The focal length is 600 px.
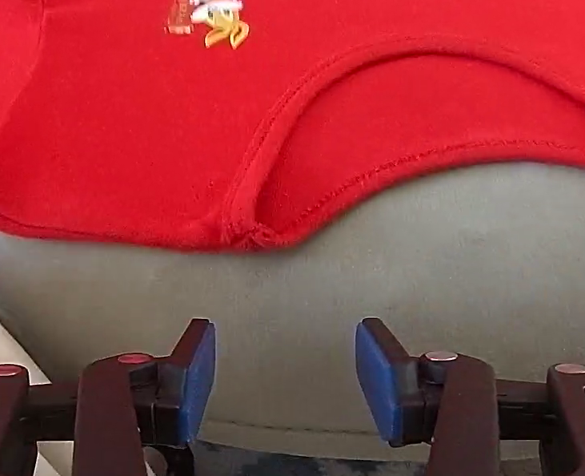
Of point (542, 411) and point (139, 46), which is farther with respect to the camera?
point (139, 46)

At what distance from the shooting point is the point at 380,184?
20.8 cm

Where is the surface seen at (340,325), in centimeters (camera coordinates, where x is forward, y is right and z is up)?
(19.6, 1.6, -2.9)

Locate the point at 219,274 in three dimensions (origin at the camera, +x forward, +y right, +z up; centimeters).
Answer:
(20.1, -2.5, -1.2)

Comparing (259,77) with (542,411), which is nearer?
(542,411)

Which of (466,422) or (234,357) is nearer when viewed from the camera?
(466,422)

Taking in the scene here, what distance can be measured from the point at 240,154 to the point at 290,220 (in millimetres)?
32

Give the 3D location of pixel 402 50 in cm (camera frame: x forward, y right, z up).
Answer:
(24.3, 4.7, 8.0)

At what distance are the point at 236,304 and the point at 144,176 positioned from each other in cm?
5.7

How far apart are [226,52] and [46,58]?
82 mm

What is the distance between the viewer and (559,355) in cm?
19.1

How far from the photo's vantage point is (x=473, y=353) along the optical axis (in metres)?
0.19

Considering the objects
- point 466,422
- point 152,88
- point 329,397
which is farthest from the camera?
point 152,88

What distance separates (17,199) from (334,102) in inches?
5.02

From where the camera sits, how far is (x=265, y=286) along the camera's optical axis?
0.20m

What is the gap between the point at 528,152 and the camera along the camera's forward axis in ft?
0.69

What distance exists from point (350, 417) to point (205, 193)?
3.64 inches

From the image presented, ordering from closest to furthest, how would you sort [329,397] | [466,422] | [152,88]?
[466,422] < [329,397] < [152,88]

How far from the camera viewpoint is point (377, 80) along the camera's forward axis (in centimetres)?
23.5

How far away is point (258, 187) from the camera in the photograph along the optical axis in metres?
0.20

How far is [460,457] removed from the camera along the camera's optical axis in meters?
0.07

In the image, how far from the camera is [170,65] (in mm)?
242

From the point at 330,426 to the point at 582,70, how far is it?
0.18 meters
